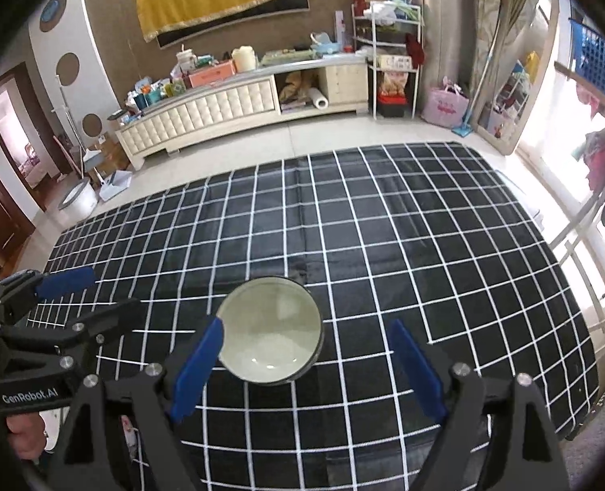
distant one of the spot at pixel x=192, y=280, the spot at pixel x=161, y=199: spot at pixel x=161, y=199
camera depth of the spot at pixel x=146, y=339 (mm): 269
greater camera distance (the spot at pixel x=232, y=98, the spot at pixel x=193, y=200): spot at pixel x=232, y=98
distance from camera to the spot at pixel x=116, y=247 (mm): 388
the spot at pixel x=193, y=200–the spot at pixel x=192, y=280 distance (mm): 180
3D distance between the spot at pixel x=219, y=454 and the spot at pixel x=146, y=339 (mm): 180
